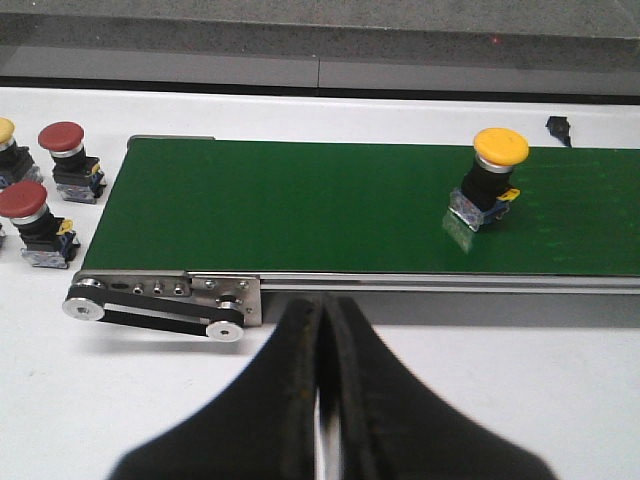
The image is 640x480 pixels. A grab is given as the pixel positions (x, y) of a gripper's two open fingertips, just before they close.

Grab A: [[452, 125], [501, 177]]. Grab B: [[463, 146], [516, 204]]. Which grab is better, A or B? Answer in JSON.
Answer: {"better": "B", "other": "finger_hits_object"}

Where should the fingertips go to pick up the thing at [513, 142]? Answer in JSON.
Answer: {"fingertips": [[450, 162], [530, 188]]}

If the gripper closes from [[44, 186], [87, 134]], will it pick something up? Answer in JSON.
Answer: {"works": true}

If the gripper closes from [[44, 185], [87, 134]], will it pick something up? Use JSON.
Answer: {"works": true}

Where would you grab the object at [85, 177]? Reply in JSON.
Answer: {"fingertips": [[36, 169], [103, 149]]}

